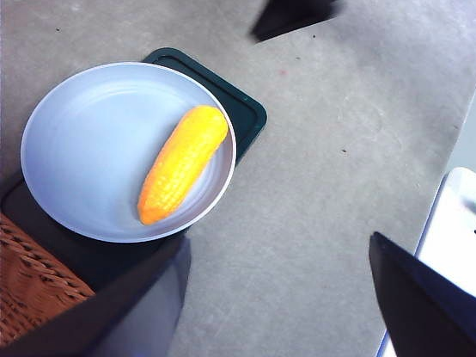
When it comes to actual width, the wider of the corn and the plate at (96, 133) is the plate.
The way the black tray at (98, 261) must go, vertically in the frame, to land at the plate at (96, 133) is up.
Taking the black tray at (98, 261) as reference, the corn appears on the right side in the photo.
Left/right direction to push the corn to the plate at (96, 133): left.
